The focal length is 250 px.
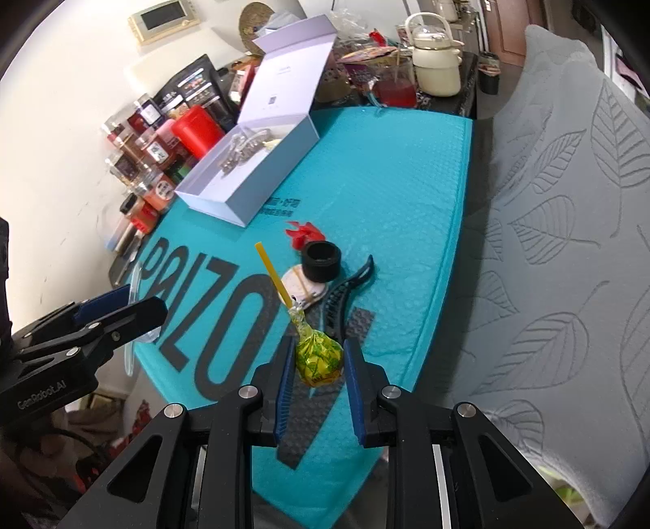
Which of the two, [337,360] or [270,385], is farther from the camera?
[337,360]

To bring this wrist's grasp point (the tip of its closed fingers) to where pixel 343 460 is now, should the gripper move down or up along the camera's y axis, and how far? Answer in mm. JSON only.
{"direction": "down", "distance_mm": 122}

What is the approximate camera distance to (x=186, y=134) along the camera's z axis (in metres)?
0.489

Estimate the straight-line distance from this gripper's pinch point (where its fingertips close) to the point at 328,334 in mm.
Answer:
109

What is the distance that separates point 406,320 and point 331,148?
1.034 feet

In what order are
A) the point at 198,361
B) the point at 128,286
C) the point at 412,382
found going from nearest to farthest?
1. the point at 128,286
2. the point at 412,382
3. the point at 198,361

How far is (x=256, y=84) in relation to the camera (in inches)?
17.74

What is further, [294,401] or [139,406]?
[139,406]

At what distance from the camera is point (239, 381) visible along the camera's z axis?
255mm

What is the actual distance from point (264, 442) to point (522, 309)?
0.289 meters

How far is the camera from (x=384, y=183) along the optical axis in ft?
1.011

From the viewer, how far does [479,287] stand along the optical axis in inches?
12.71

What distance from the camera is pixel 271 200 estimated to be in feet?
1.245

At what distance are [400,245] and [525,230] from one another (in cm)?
18.8

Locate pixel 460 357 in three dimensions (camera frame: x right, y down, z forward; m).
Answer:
(0.199, 0.112, 0.300)

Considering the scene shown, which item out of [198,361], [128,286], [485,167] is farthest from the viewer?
[485,167]

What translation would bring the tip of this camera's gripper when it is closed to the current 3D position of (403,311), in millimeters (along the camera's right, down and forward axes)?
(78, -5, 97)

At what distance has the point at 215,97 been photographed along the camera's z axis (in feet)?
1.649

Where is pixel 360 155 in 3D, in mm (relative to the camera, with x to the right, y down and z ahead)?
(64, -188, 351)

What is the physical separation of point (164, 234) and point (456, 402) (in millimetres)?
639

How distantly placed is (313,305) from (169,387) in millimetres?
238

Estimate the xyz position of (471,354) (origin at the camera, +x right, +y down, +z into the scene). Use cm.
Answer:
(20.4, 10.3, 28.0)

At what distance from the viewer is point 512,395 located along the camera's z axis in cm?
17.3

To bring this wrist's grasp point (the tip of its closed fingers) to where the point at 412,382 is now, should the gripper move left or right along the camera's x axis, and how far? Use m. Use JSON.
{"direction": "right", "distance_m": 0.078}

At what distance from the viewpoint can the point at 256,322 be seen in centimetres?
28.5

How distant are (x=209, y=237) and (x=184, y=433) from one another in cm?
39.6

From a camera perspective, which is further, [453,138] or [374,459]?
[453,138]
